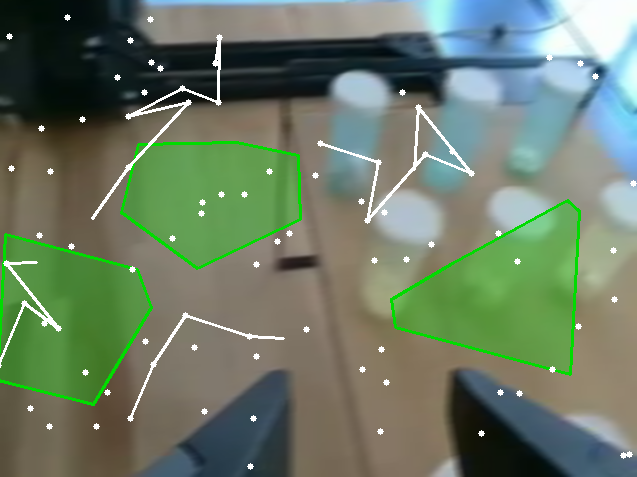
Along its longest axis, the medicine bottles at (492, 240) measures 5.3 centimetres.
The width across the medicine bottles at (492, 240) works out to 2.3 centimetres.
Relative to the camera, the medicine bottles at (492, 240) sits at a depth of 24.0 centimetres.
